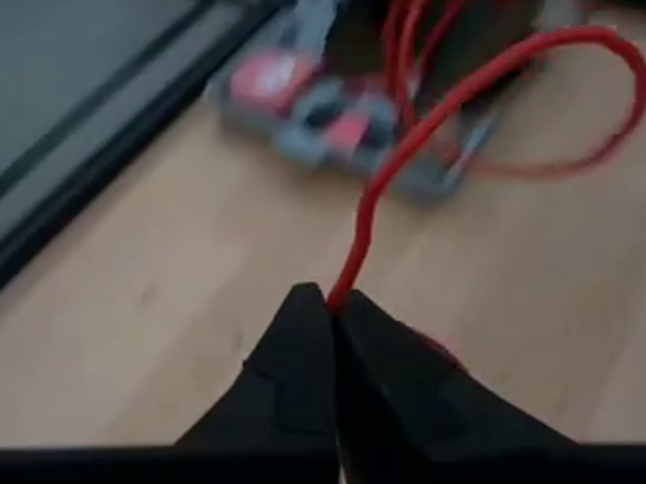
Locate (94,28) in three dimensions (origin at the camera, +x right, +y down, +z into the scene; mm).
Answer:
(-755, -705, 1991)

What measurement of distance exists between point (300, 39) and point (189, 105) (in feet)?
0.347

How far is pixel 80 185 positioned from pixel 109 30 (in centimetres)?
175.1

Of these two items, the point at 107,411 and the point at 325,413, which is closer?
the point at 325,413

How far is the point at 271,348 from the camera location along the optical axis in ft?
0.265

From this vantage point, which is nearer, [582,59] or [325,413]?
[325,413]

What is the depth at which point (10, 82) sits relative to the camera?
1858 millimetres

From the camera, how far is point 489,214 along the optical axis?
1.354ft

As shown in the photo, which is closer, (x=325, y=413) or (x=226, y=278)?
(x=325, y=413)

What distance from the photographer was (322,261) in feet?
1.320

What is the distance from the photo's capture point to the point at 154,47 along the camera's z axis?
189.3 centimetres

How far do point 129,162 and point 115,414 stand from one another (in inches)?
7.79

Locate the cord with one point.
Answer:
(413, 140)

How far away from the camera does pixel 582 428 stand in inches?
12.95

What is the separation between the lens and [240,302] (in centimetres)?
38.8

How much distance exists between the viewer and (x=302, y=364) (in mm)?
76

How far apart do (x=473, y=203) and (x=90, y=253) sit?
25.9 centimetres

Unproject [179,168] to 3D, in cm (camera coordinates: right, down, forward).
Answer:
(-10.7, -5.5, 46.2)
